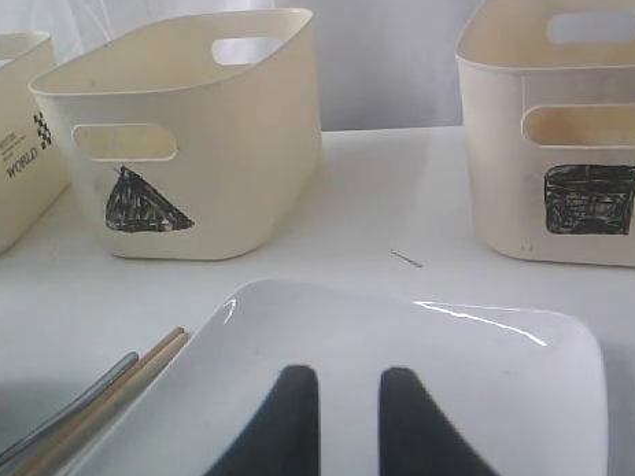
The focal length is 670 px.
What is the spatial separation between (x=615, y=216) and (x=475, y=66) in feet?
0.459

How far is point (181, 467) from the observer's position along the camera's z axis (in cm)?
37.2

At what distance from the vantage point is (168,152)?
516mm

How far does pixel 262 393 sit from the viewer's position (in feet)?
1.357

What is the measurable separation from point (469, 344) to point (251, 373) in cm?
13.8

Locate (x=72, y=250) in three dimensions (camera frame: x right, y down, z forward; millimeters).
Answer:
(-218, 11, 615)

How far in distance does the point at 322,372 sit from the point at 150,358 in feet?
0.397

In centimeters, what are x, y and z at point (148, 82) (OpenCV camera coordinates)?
(-16.1, -14.8, 65.3)

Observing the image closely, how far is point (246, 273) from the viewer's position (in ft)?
1.774

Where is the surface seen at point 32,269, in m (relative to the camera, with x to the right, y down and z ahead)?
(-0.244, 0.027, 0.593)

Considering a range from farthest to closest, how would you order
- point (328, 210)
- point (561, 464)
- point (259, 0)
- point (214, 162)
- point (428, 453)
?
point (259, 0), point (328, 210), point (214, 162), point (561, 464), point (428, 453)

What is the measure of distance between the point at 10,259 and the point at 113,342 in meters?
0.189

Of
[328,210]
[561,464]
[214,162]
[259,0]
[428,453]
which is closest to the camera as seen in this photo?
[428,453]

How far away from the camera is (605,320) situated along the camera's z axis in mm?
433

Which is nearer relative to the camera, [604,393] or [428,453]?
[428,453]

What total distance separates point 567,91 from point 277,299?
0.762ft

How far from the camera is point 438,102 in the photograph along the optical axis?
77.3 centimetres

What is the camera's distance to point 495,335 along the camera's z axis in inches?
16.53

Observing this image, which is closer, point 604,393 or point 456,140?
point 604,393

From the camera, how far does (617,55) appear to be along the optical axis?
2.023 feet

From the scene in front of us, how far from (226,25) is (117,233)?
24.2cm

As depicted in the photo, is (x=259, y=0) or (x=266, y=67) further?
(x=259, y=0)

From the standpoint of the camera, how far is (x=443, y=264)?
51.3cm
